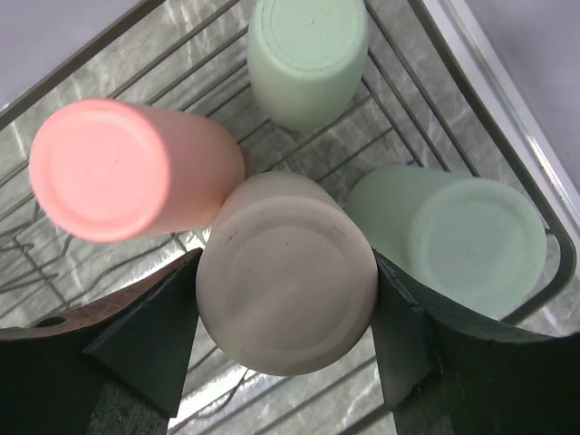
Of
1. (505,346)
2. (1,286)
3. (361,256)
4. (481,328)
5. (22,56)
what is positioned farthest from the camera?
(1,286)

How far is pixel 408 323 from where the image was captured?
0.093 meters

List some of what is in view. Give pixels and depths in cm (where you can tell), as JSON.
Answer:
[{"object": "salmon pink cup", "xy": [119, 173], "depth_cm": 14.8}, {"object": "beige cup", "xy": [285, 285], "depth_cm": 11.5}, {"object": "rack wires", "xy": [182, 73]}]

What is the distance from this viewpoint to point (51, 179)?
0.484 feet

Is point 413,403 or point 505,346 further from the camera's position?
point 413,403

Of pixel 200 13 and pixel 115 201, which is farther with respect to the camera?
pixel 200 13

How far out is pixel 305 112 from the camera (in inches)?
8.32

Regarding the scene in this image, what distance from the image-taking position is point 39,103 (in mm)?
294

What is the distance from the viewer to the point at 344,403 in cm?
32.2

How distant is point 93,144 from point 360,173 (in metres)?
0.204

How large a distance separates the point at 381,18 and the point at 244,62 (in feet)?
0.384

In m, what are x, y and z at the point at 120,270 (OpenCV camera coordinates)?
(-0.155, 0.048, 0.310)

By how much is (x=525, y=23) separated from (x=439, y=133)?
106 mm

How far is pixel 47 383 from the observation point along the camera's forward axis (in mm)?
58

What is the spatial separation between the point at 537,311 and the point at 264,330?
0.989 ft

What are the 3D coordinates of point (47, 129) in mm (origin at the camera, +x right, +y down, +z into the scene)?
(-102, -36, 144)

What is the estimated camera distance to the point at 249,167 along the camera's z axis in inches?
11.72

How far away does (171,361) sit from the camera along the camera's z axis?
11.2 centimetres
